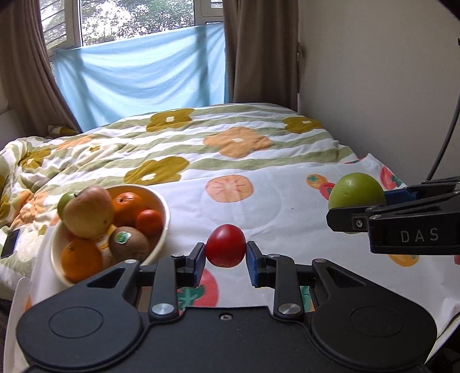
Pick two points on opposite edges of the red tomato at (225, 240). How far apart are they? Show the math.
Real size: about 3.2 cm
Edges: (225, 224), (225, 268)
Size in the image = 268 - 224 = 44 px
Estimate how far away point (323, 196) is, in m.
0.35
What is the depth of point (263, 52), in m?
1.18
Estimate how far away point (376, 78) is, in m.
0.67
